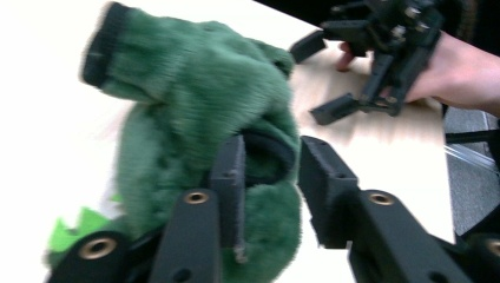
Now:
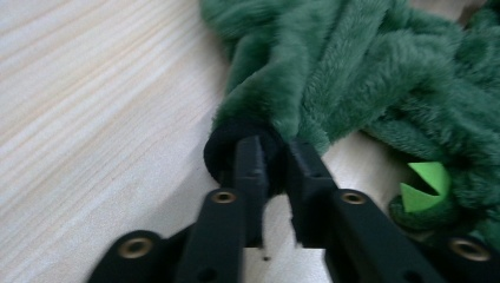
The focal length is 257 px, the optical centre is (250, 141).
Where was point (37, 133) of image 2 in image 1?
out of view
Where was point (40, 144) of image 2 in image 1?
out of view
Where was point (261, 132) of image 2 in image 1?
moved
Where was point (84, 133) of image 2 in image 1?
out of view
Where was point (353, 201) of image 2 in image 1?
on the gripper
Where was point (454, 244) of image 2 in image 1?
on the gripper
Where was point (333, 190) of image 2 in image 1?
on the gripper
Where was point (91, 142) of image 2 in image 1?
out of view
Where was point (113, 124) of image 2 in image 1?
out of view
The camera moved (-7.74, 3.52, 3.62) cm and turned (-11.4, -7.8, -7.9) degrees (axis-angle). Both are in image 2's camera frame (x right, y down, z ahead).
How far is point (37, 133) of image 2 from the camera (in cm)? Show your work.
In image 1: out of view, so can't triangulate
Depth ≈ 12.0 cm
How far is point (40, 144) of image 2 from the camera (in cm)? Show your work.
In image 1: out of view, so can't triangulate
Depth ≈ 11.8 cm
